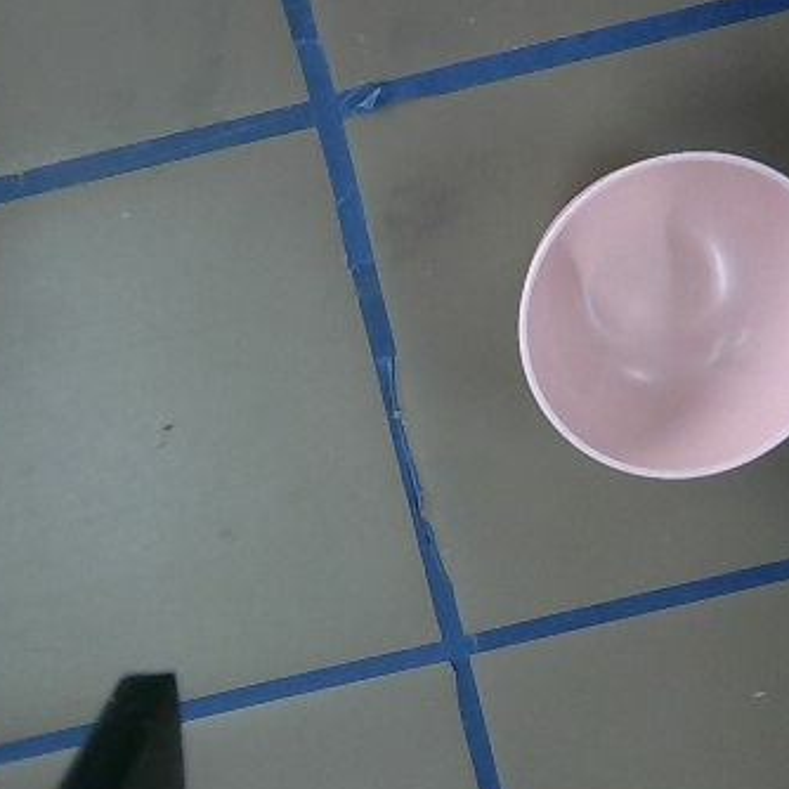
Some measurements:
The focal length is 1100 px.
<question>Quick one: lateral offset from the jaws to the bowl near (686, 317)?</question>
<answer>8.9 centimetres right</answer>
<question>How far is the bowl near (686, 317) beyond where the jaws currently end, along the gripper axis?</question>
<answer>28.2 centimetres</answer>
